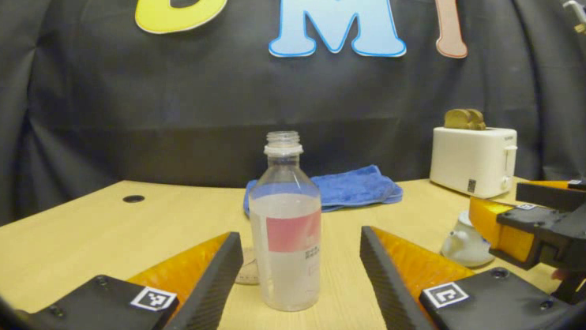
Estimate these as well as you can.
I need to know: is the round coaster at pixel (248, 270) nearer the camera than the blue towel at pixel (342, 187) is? Yes.
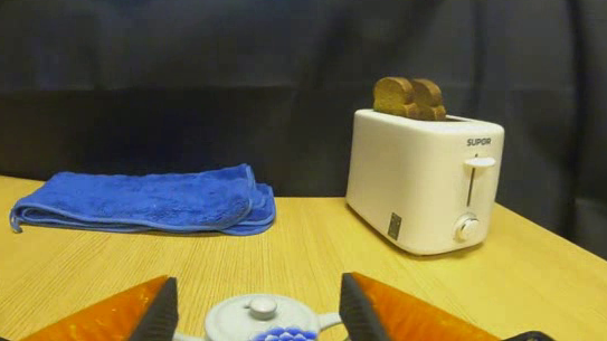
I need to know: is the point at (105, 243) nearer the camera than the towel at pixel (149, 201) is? Yes.
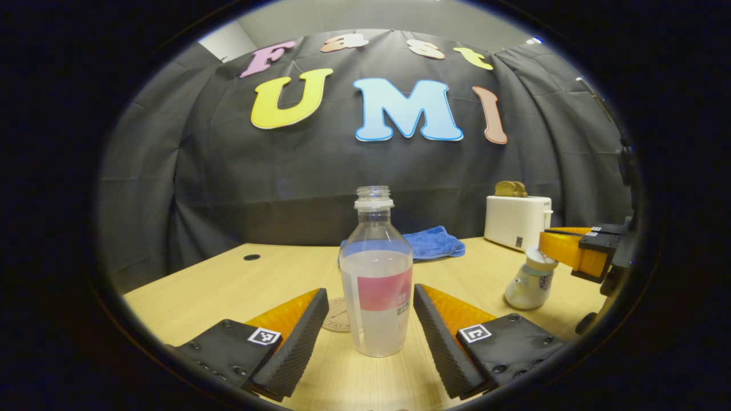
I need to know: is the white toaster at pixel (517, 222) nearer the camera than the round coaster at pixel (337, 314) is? No.
